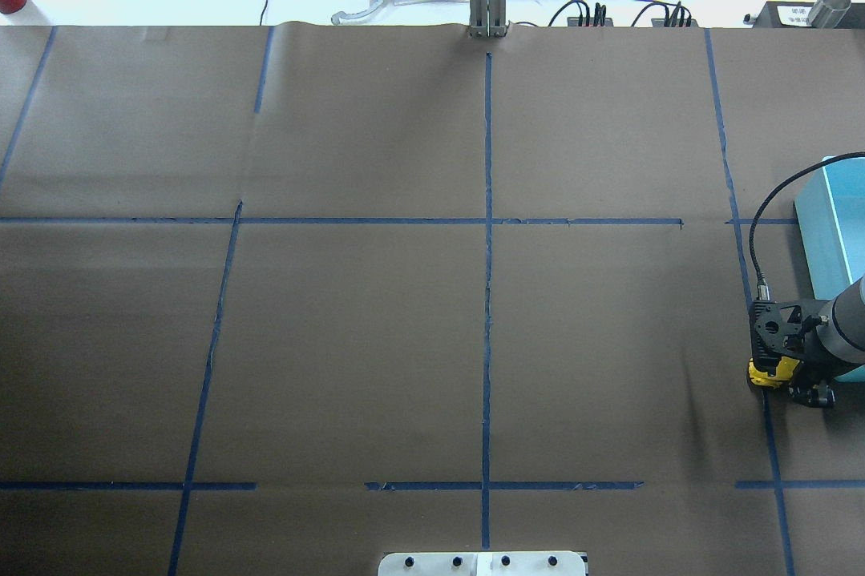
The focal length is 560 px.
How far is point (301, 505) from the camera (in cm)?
74.4
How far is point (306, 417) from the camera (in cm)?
78.8
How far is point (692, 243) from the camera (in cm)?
89.0
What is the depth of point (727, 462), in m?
0.770
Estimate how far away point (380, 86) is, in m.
0.986
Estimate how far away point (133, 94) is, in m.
0.979
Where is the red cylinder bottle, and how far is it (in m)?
(6, 6), 1.157 m
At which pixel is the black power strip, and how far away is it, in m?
(680, 18), 1.131 m
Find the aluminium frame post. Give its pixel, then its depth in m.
(487, 18), 0.993 m
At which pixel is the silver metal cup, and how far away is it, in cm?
(822, 14), 107.5 cm
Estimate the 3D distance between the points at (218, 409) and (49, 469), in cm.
22.7
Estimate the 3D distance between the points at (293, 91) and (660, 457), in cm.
84.2
